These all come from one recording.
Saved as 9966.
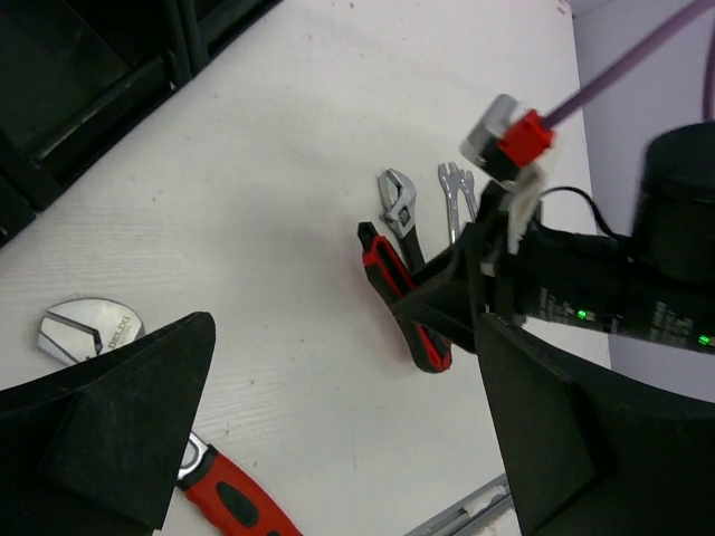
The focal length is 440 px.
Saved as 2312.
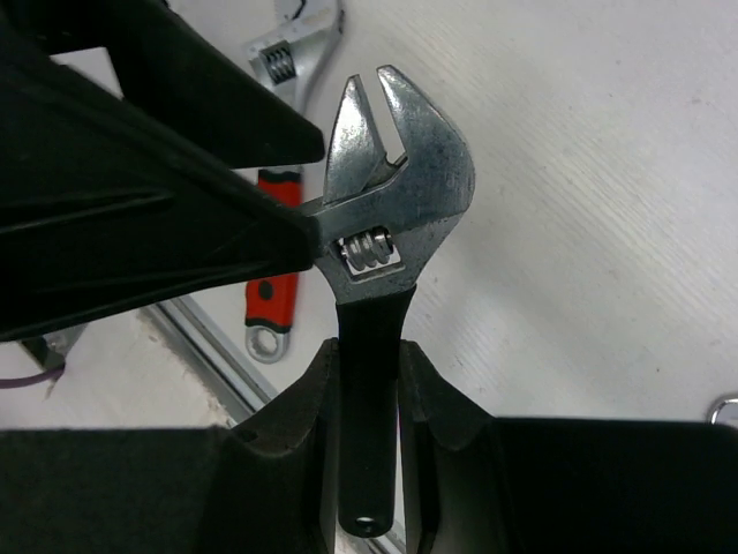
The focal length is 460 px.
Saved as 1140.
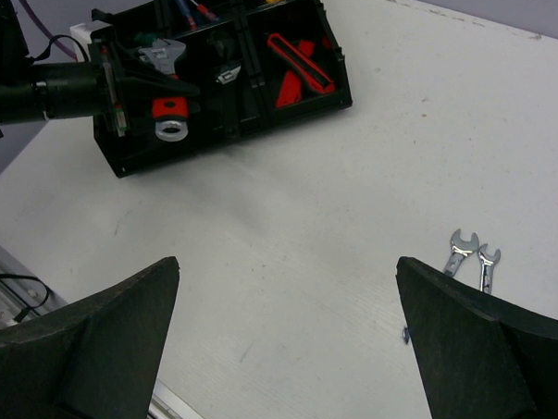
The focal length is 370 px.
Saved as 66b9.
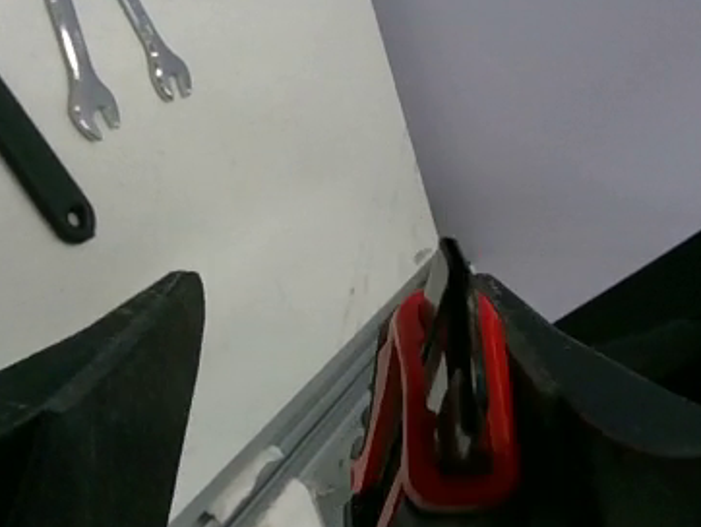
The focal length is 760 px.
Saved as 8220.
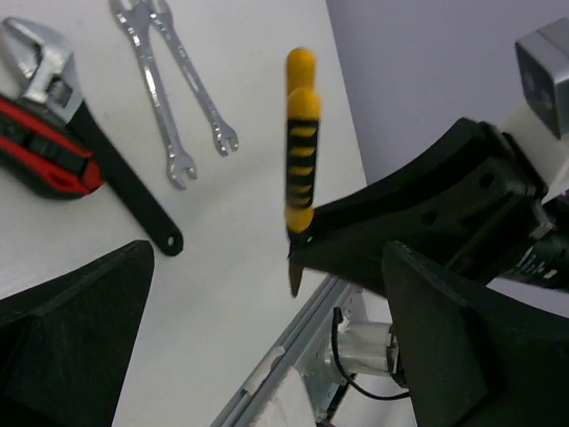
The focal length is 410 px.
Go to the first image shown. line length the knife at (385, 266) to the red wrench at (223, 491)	19.1 centimeters
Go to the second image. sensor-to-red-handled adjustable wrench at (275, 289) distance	30.3 centimeters
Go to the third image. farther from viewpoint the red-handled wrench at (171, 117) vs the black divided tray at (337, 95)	The black divided tray
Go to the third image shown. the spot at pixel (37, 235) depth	55.9 centimeters
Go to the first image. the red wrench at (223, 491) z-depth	26.9 centimeters
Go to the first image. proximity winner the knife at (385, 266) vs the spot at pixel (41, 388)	The spot at pixel (41, 388)
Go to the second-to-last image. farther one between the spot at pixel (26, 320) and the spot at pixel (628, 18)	The spot at pixel (628, 18)
